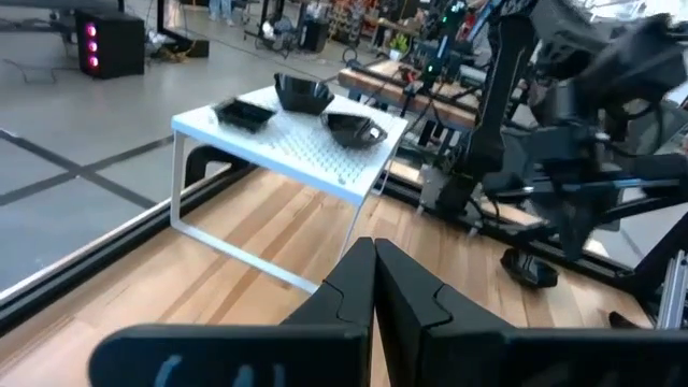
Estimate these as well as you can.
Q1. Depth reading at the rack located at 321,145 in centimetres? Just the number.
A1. 42.7

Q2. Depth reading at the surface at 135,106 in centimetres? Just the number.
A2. 268.1

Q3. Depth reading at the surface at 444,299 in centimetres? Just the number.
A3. 6.8

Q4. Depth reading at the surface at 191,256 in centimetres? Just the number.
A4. 42.6

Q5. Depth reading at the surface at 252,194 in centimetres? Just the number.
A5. 57.5

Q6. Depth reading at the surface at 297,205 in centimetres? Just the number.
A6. 58.4

